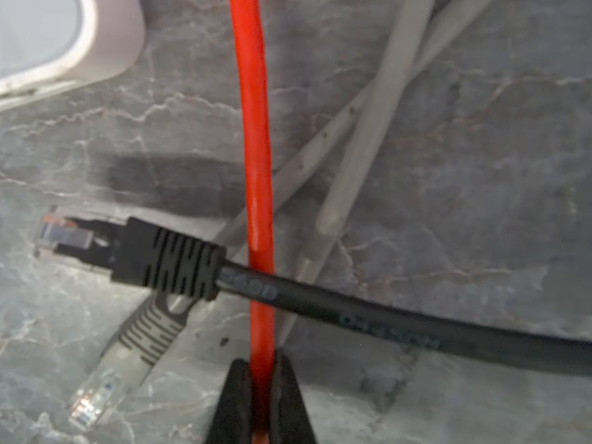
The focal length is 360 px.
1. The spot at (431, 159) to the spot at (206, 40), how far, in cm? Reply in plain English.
Somewhere around 5.9 centimeters.
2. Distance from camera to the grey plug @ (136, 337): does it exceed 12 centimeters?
no
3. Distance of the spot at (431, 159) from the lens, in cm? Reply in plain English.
I'd say 8.8 centimeters.
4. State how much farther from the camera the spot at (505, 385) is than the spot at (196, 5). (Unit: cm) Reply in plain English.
By about 3.1 centimeters.
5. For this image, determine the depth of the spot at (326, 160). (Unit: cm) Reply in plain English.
Estimated at 8.9 centimeters.
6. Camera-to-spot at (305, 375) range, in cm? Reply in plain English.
I'd estimate 10.9 centimeters.
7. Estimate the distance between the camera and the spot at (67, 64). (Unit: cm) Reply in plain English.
Approximately 6.1 centimeters.
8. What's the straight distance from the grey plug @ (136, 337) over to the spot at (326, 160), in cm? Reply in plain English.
6.6 centimeters or so.
